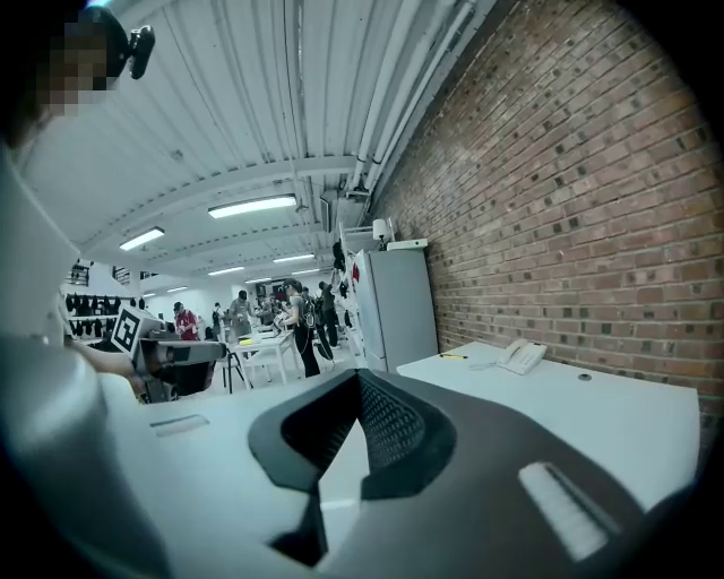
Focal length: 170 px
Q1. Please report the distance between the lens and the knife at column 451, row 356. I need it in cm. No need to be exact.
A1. 91

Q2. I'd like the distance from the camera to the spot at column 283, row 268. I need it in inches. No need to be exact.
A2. 150

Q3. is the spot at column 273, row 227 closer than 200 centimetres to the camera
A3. no

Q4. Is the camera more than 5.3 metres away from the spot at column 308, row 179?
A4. no

